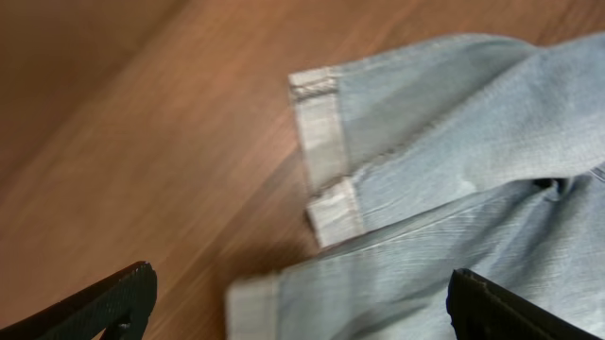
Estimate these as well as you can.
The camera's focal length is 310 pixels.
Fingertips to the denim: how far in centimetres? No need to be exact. 21 centimetres away.
